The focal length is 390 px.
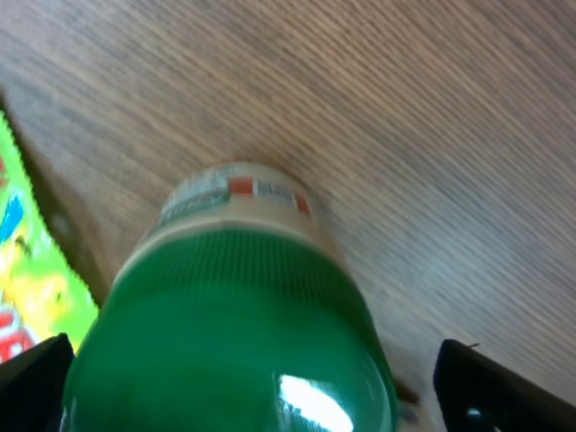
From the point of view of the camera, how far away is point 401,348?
18.1cm

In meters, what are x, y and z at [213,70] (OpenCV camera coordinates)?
(-0.026, -0.050, 0.132)

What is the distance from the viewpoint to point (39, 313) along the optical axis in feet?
0.47

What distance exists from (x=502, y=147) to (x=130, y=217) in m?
0.14

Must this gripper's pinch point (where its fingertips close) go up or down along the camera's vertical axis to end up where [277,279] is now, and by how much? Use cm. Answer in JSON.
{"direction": "up", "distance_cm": 2.3}

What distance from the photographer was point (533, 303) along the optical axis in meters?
0.18

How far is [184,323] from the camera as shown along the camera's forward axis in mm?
65

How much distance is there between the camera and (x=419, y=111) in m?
0.14

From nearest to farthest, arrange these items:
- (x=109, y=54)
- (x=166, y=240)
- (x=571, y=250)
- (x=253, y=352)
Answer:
(x=253, y=352)
(x=166, y=240)
(x=109, y=54)
(x=571, y=250)

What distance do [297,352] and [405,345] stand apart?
0.13 metres

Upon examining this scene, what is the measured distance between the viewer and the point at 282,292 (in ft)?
0.23

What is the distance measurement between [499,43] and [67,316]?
187mm

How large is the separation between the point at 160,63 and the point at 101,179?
1.92 inches

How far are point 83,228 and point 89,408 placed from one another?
0.323 ft

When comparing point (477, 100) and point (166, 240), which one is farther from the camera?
point (477, 100)

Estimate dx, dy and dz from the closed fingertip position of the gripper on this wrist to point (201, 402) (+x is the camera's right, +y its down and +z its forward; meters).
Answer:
(-0.006, -0.003, -0.030)

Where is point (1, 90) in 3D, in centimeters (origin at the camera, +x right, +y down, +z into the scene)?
(-10.1, -4.4, 12.7)

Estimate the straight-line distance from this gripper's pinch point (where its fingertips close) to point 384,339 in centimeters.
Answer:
10.1

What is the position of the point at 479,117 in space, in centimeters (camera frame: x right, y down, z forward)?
(6.8, -3.6, 14.6)

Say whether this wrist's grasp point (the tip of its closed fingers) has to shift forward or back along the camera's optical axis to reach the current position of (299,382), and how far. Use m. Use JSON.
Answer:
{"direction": "back", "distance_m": 0.029}

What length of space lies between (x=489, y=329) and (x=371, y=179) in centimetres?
9.2

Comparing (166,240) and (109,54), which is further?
(109,54)

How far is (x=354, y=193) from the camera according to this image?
152mm

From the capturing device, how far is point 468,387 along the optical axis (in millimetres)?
83

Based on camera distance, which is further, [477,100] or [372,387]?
[477,100]

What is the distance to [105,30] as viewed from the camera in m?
0.12

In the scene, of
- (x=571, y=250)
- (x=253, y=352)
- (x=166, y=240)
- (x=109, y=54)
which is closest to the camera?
(x=253, y=352)
